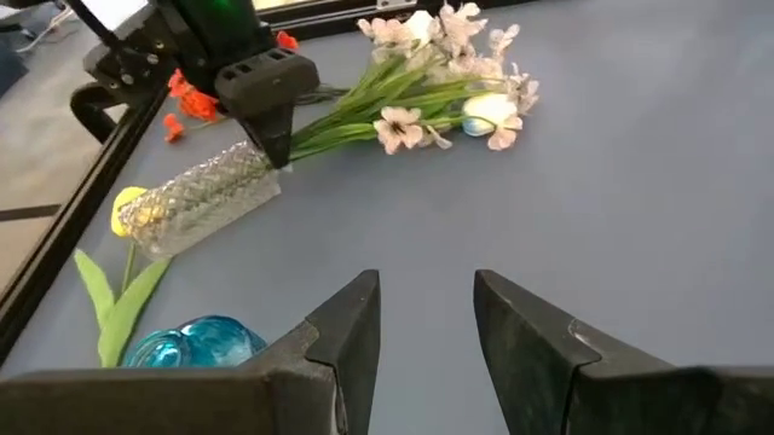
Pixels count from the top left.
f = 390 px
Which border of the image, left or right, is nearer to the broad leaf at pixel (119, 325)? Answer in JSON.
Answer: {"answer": "left"}
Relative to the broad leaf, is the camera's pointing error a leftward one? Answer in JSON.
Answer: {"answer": "no"}
